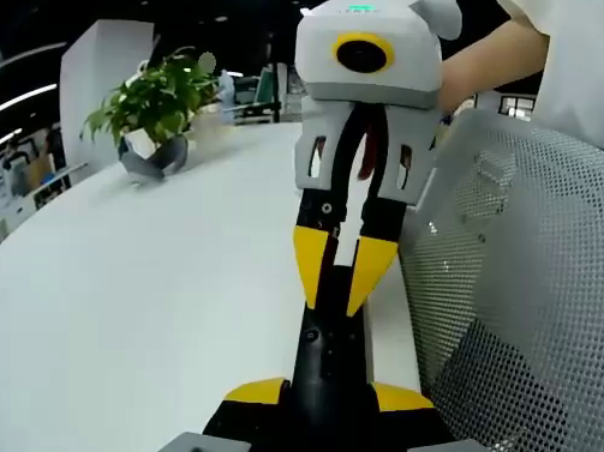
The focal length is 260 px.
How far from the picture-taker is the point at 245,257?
22.7 cm

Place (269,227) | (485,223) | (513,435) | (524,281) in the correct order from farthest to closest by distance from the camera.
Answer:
(269,227) > (485,223) > (524,281) > (513,435)

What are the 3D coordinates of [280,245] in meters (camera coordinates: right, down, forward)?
(-0.021, 0.018, 0.243)

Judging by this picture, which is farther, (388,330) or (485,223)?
(485,223)

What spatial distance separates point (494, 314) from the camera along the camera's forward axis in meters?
0.136

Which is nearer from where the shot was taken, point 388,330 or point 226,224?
point 388,330

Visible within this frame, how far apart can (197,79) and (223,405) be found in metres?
0.670

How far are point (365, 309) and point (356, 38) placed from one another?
0.161 m

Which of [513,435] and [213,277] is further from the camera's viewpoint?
[213,277]

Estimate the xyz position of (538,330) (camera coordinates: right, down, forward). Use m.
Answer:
(0.151, 0.063, 0.099)

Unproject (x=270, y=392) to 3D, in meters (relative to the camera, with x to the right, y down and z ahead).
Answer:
(-0.014, 0.066, 0.085)

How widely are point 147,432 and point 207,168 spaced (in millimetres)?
530

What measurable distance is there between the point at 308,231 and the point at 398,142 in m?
0.071

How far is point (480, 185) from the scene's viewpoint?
0.183 meters

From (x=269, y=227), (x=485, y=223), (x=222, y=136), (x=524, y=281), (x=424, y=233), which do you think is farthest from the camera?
(x=222, y=136)

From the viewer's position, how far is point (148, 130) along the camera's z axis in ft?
1.662

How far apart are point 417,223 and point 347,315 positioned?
0.156 metres

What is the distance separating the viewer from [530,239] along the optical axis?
126 millimetres

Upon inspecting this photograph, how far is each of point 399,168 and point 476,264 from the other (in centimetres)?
11.3

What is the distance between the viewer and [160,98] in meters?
0.471

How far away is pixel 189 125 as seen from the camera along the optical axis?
0.558m

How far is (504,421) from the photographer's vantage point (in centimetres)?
8.1

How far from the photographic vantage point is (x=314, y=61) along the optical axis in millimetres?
109
